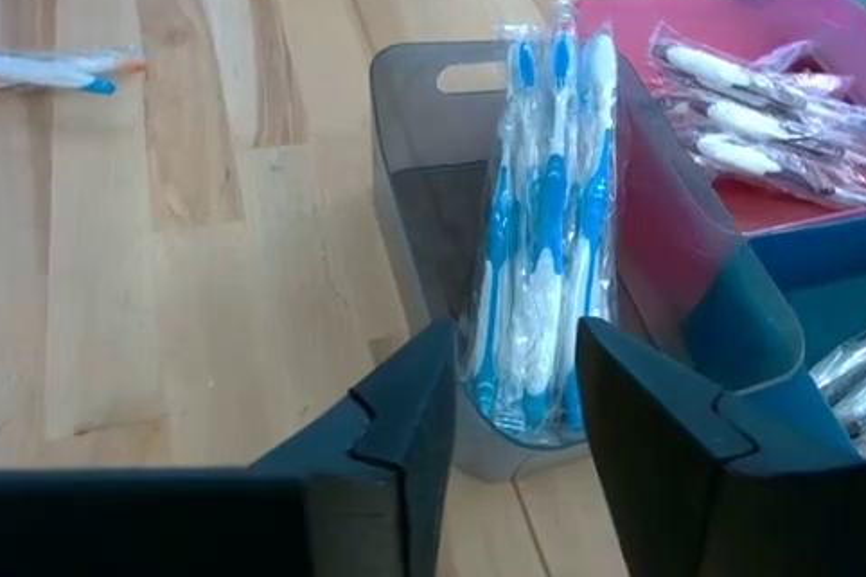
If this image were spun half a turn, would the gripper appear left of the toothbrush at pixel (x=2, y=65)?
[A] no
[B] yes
[B]
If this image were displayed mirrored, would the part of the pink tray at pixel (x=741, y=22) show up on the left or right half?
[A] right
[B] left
[B]
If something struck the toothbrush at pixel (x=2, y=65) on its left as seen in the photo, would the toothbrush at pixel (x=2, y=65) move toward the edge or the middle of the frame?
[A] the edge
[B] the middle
[B]
